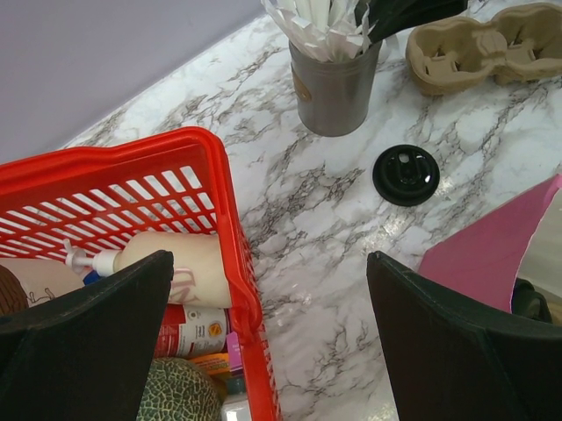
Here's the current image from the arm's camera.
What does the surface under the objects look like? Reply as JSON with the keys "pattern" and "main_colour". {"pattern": "marble", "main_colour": "white"}
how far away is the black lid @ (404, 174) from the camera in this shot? About 0.464 metres
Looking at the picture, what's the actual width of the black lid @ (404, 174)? About 0.088 metres
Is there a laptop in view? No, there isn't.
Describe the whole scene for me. A red plastic basket full of assorted items, including a pale bottle with a pump or nozzle top, sits on the left of a marble-patterned surface. A grey cup holding white stick-like items stands near the top, with a brown moulded carton to its right and a round black object below. On the right is part of a pink-sided container, and two dark gripper fingers reach in from the bottom.
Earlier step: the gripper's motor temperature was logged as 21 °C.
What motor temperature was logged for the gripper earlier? The logged motor temperature was 21 °C.
